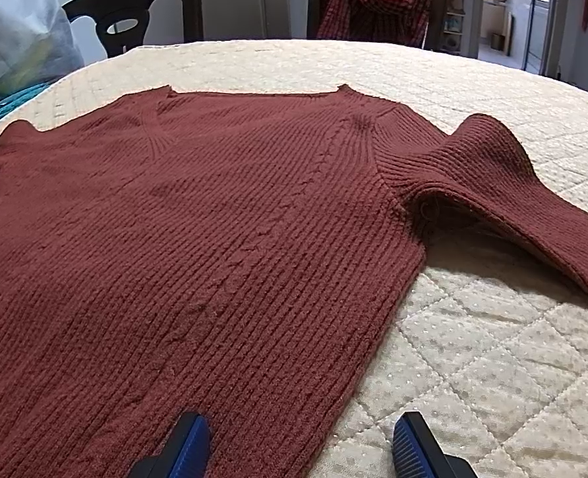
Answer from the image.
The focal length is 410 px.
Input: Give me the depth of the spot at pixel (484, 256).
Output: around 17.0 cm
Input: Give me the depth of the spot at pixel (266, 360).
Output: around 12.5 cm
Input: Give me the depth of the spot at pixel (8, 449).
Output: around 9.7 cm
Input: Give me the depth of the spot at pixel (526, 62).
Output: around 304.4 cm
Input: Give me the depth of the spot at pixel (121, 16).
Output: around 78.8 cm
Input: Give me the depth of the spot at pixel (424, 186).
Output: around 17.2 cm
